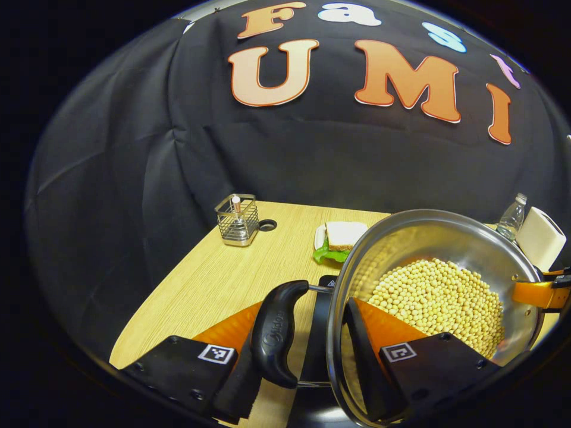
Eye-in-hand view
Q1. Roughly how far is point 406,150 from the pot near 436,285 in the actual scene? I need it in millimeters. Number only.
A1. 496

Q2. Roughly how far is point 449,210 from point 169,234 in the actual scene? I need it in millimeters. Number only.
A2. 1087

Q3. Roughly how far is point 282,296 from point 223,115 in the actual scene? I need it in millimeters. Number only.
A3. 679

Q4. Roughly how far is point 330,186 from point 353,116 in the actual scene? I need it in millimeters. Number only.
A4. 284

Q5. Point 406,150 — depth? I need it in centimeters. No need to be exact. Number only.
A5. 48

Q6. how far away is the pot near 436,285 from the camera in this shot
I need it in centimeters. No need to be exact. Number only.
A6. 16

